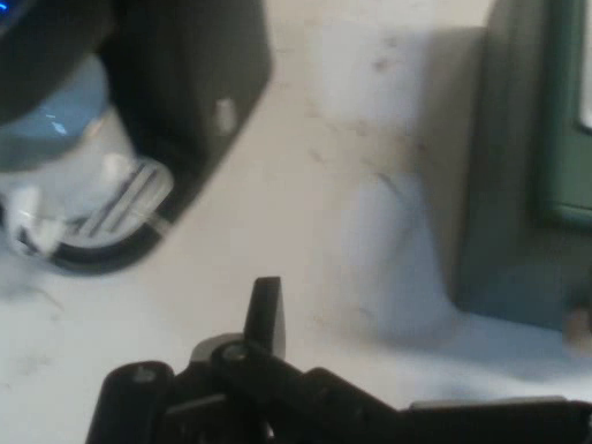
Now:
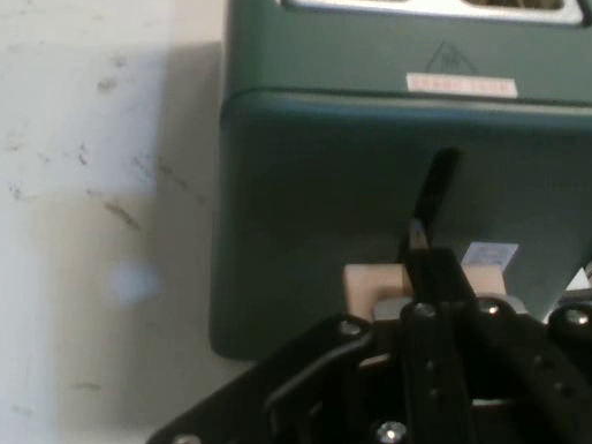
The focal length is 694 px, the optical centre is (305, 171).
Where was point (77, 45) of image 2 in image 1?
[358, 23]
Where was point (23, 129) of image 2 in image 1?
[318, 100]
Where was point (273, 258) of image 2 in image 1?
[528, 280]
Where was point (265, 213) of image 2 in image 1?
[535, 261]
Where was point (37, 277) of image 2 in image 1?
[330, 226]
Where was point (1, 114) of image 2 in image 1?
[302, 84]
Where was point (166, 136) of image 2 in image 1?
[425, 118]
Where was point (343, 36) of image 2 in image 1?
out of view
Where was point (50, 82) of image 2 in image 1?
[337, 58]
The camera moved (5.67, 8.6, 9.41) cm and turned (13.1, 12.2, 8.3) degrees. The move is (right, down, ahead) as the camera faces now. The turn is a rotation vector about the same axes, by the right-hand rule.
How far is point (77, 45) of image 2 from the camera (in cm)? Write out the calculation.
Same point in image 1: (358, 23)
Lens distortion: small
Corrected for the turn = (358, 23) rotated by (-13.1, -12.2, -8.3) degrees = (200, 188)
Disparity in y = 188 - 45 = 143 px
Pixels from centre = 188 - 171 = 17 px
Depth = (focal length · move down - pixels from centre · move ahead) / disparity = (694 · 8.6 - 17 · 9.41) / 143 = (5968.4 - 159.97) / 143 = 5808.43 / 143 = 40.6 cm
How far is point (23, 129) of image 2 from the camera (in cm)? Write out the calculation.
Same point in image 1: (318, 100)
Lens distortion: small
Corrected for the turn = (318, 100) rotated by (-13.1, -12.2, -8.3) degrees = (169, 269)
Disparity in x = 169 - 23 = 146 px
Pixels from centre = 169 - 305 = -136 px
Depth = (focal length · move right - pixels from centre · move ahead) / disparity = (694 · 5.67 - (-136) · 9.41) / 146 = (3934.98 - (-1279.76)) / 146 = 5214.74 / 146 = 35.7 cm
